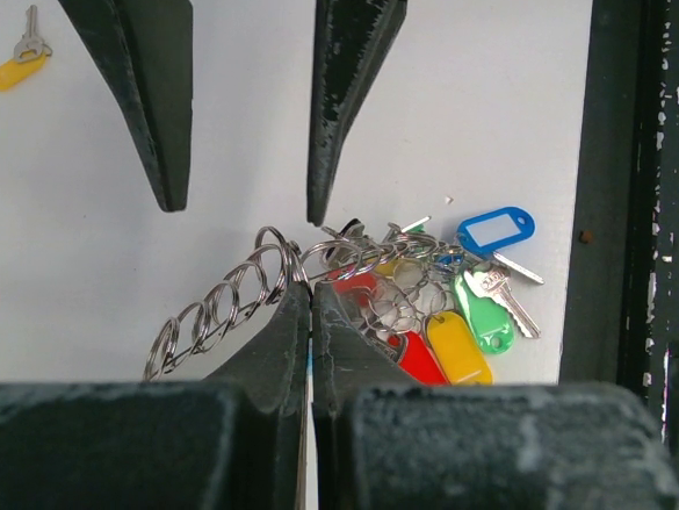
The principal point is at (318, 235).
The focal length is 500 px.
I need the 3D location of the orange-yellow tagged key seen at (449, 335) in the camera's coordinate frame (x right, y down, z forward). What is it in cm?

(7.2, 5.4, 27.3)

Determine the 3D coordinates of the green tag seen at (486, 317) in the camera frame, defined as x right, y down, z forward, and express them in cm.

(9.3, 4.5, 27.5)

